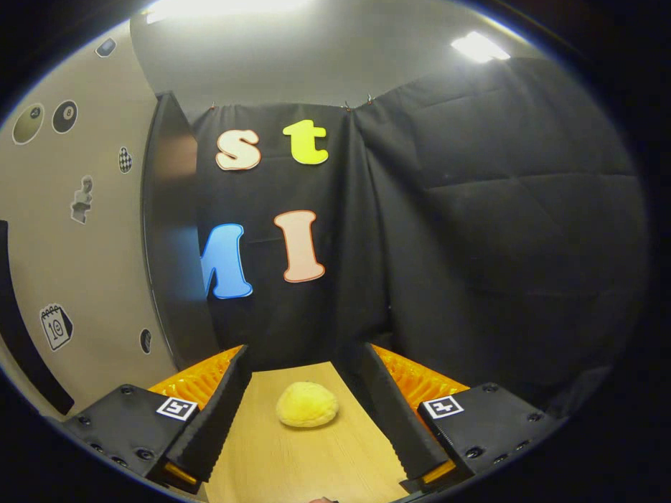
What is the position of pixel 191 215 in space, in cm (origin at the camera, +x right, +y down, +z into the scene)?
(-41.0, -12.0, 55.2)

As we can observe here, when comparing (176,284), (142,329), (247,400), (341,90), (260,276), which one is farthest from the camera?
(341,90)

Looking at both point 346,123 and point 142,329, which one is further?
point 346,123

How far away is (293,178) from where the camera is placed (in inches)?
35.29

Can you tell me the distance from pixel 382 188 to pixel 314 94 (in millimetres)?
818

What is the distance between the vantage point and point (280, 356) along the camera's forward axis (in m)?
0.816

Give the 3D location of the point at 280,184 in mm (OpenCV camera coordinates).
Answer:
(-216, -310, 872)

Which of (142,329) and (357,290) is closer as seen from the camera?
(142,329)

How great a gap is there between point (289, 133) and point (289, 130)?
22 millimetres

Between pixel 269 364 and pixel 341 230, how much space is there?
0.701 metres

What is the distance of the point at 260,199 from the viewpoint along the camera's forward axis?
832 millimetres

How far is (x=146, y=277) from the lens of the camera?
278mm

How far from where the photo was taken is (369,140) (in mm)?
946

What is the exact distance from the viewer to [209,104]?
2.684 ft

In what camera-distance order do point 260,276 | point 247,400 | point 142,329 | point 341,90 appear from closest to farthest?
point 142,329 < point 247,400 < point 260,276 < point 341,90

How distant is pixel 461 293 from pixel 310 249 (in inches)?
23.20

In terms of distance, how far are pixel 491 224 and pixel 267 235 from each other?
0.783m

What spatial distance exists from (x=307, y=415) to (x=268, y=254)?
0.633 m

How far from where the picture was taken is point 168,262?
359 millimetres

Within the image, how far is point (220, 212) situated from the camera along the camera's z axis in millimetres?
768

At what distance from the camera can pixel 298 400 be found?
48.1 cm

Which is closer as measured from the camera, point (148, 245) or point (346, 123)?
point (148, 245)

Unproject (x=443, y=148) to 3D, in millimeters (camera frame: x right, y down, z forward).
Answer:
(405, -419, 684)
